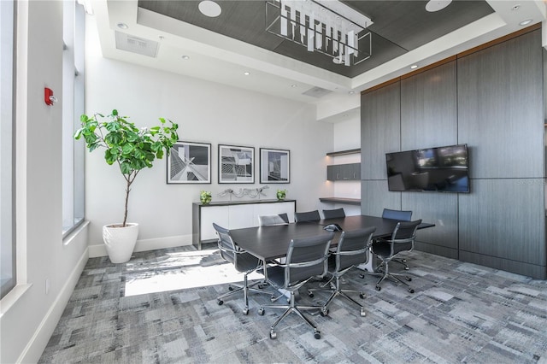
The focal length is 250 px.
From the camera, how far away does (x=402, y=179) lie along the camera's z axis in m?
5.10

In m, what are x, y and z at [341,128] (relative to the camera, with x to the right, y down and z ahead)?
(2.02, -1.59, 7.51)

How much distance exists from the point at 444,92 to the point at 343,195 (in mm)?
3653

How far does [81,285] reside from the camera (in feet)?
10.7

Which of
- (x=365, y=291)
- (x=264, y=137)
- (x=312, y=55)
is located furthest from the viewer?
(x=264, y=137)

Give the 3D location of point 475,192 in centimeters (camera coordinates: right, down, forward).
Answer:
(331, 18, 413)

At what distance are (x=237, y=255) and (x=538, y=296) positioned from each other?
360 cm

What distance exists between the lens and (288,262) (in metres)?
2.19

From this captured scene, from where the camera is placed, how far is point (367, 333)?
227 cm

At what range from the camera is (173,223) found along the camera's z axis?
5289 mm

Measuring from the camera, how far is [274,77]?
17.9ft

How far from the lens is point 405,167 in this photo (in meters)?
5.04

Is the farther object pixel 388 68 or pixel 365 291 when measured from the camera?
pixel 388 68

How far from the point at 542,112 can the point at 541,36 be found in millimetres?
1053

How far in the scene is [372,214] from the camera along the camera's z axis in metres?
5.83

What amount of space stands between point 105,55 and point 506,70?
6.63 m

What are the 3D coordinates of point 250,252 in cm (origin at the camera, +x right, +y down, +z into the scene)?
(-21, 66, 237)

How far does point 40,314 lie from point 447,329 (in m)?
3.52

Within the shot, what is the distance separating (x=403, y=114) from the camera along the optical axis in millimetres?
5176

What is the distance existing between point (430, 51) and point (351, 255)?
385cm

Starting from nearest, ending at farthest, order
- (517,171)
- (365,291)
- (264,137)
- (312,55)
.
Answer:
(365,291)
(517,171)
(312,55)
(264,137)

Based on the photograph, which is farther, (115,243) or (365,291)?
(115,243)

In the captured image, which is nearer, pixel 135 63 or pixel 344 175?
pixel 135 63
